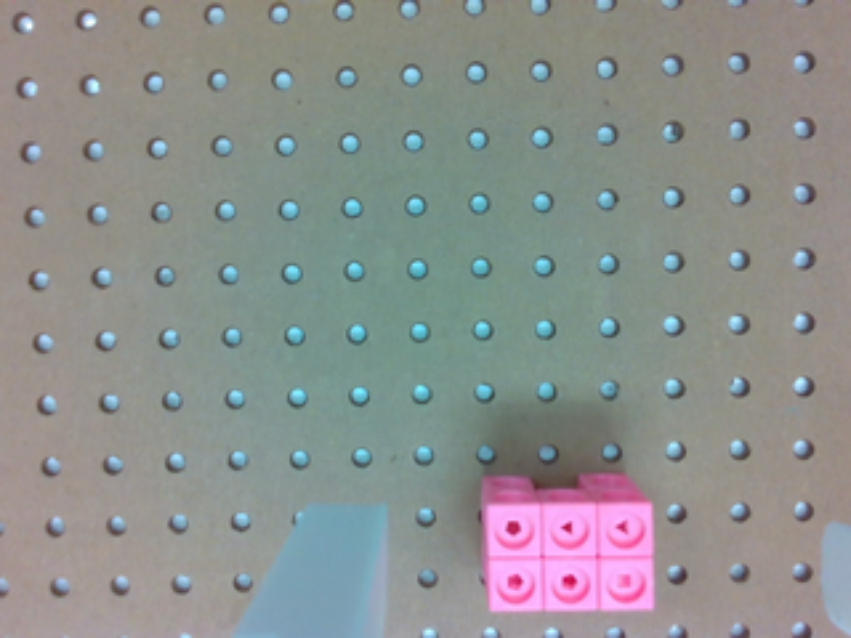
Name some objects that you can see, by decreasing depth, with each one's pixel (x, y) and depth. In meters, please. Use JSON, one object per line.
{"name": "pink toy block", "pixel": [511, 583], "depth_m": 0.299}
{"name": "pink toy block", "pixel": [570, 583], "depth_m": 0.299}
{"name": "pink toy block", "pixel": [626, 583], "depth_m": 0.295}
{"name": "pink toy block", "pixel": [509, 503], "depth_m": 0.294}
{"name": "pink toy block", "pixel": [570, 517], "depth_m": 0.293}
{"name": "pink toy block", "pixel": [626, 517], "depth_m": 0.292}

